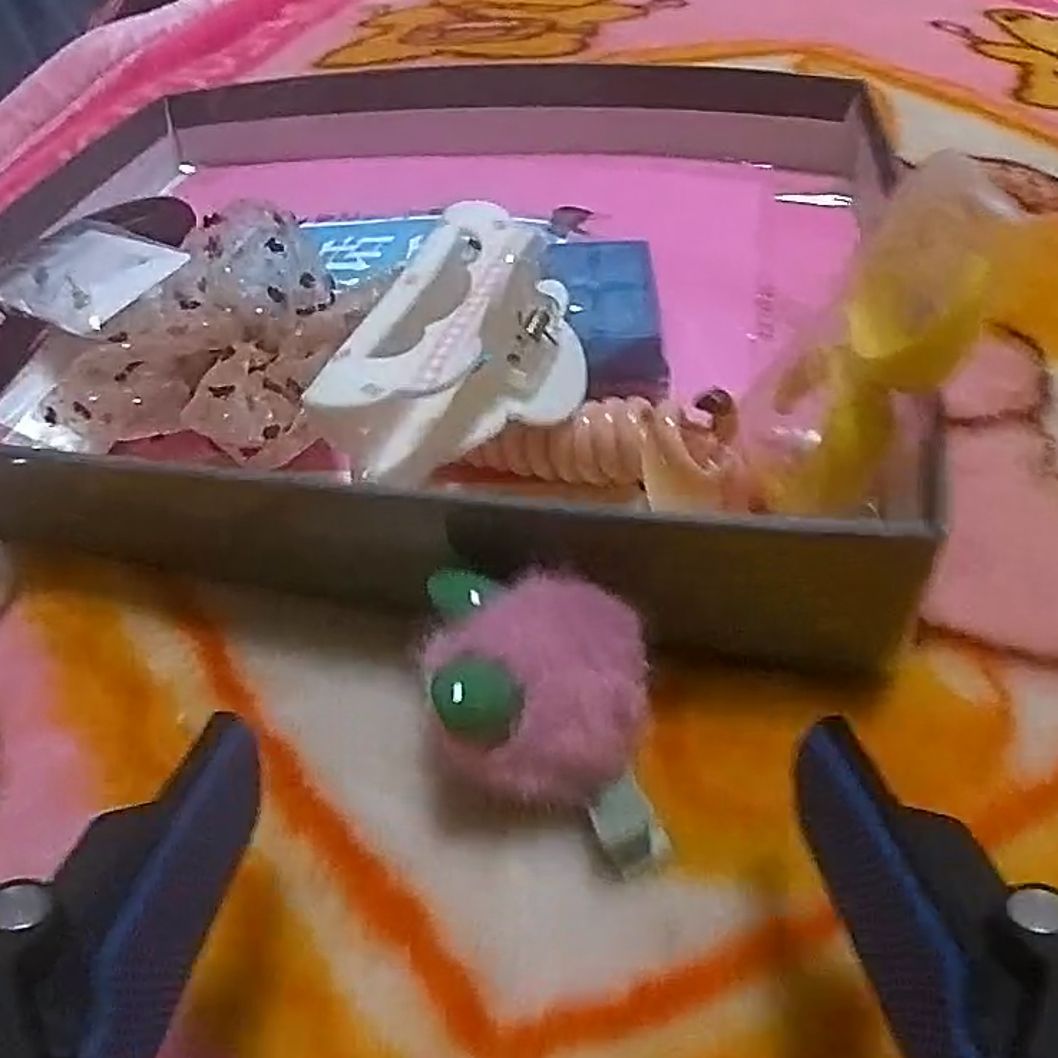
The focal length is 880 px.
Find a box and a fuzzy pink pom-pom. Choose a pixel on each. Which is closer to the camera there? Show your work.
Box: pixel (779, 155), depth ~ 29.9 cm
Fuzzy pink pom-pom: pixel (572, 647), depth ~ 13.6 cm
Depths: 13.6 < 29.9
Closer to the camera: fuzzy pink pom-pom
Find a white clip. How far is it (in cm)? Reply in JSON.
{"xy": [468, 349], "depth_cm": 16.4}
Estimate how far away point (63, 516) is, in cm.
18.3
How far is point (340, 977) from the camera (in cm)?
12.4
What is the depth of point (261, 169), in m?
0.350
